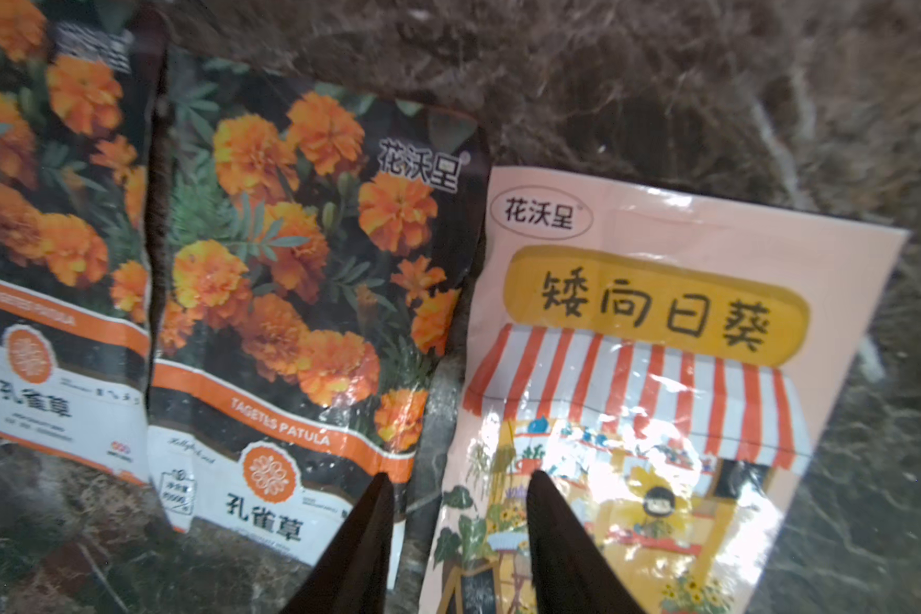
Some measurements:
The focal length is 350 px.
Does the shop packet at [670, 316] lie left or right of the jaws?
My answer: right.
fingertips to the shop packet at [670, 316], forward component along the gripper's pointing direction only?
Something like 1.1 inches.
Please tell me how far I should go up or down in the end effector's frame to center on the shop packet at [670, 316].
You'd move 1.3 inches up.
